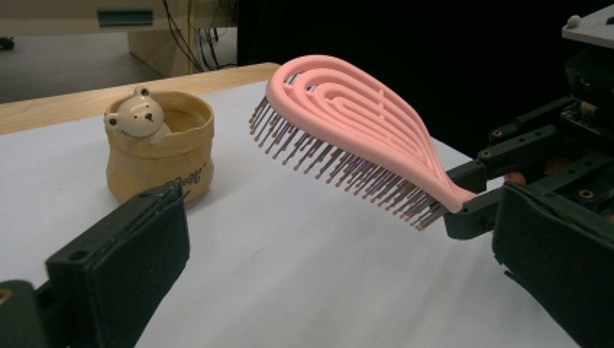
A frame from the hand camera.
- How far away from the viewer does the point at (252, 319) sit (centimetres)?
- Around 21.3 centimetres.
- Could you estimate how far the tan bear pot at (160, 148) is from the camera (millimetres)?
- Around 222 millimetres.
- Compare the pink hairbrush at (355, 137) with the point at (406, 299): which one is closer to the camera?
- The pink hairbrush at (355, 137).
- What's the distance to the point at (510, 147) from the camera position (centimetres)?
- Around 19.7 centimetres.
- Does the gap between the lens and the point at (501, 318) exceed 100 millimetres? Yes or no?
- Yes.
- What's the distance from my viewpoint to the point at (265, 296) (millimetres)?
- Around 228 millimetres.
